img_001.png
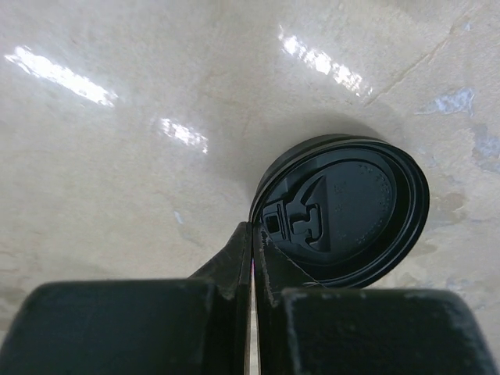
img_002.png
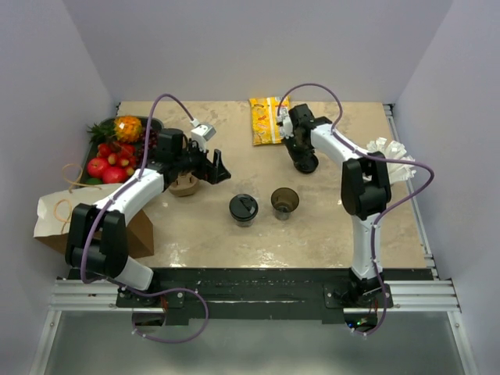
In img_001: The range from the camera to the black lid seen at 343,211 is 6.9 inches.
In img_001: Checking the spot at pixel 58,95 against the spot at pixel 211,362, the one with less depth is the spot at pixel 211,362.
